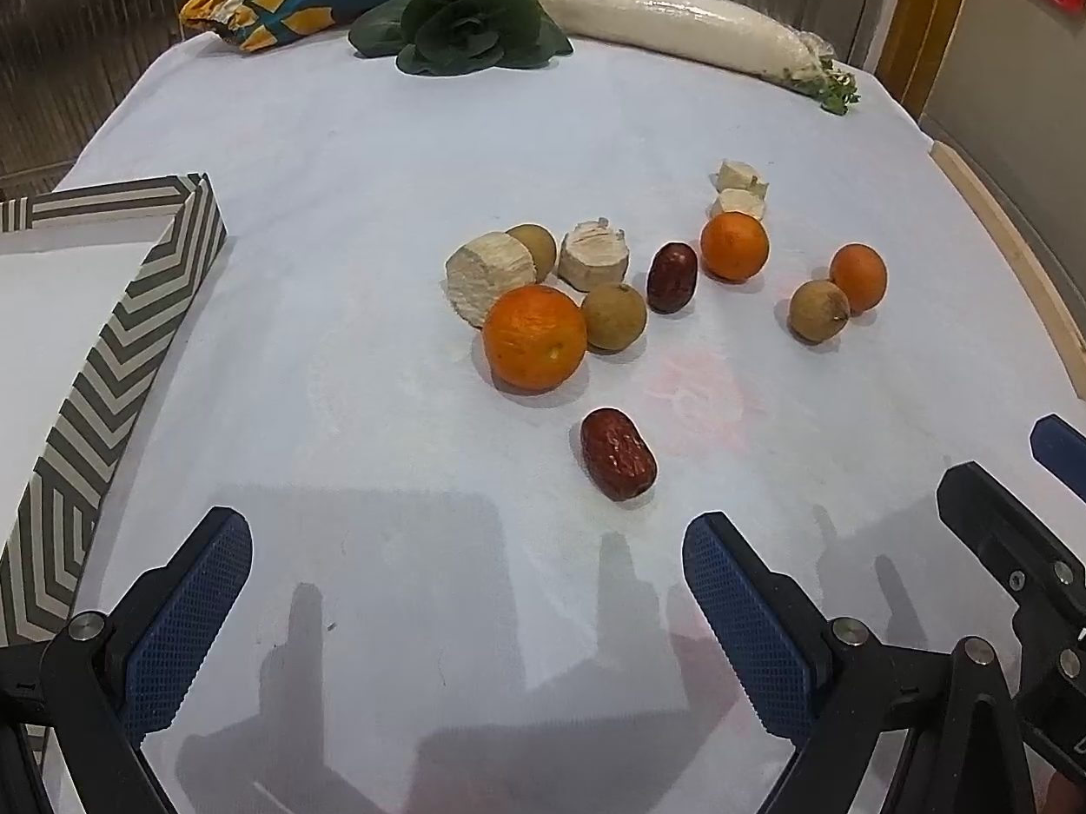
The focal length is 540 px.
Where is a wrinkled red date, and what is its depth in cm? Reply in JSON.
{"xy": [619, 459], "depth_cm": 15.0}
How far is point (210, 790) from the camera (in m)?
0.10
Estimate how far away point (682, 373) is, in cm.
18.9
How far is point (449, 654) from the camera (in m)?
0.13
